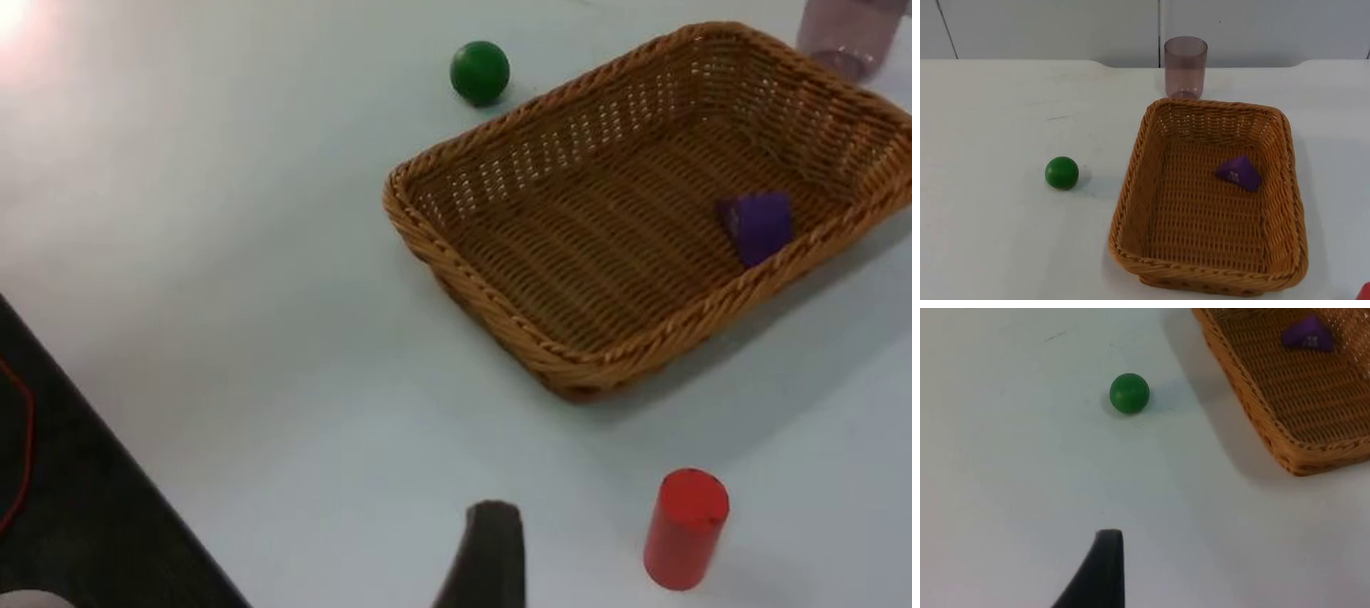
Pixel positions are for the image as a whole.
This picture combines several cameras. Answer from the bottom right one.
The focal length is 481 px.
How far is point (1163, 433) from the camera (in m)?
0.521
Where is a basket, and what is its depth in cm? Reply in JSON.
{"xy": [1236, 379], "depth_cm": 50.0}
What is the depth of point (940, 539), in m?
0.438
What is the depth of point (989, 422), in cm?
53.2
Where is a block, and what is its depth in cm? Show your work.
Location: (1309, 334)
Edges: (1306, 348), (1310, 315)
Apparent span = sqrt((1310 - 1306)**2 + (348 - 315)**2) = 33 px
Physical span ~ 4.0 cm
Depth = focal length * physical span / apparent span = 481 * 4.0 / 33 = 58.3 cm
